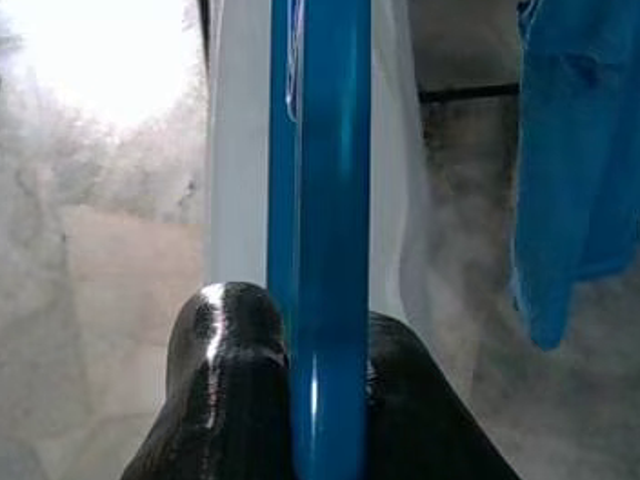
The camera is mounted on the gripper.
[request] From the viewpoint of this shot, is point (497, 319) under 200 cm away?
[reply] yes
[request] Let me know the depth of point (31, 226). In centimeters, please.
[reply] 108.8 cm
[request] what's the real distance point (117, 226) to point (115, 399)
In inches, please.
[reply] 12.1 in
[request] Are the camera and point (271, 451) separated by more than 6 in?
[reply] no
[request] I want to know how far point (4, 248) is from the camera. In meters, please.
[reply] 1.056 m
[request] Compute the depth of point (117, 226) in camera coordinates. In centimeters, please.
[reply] 109.1 cm
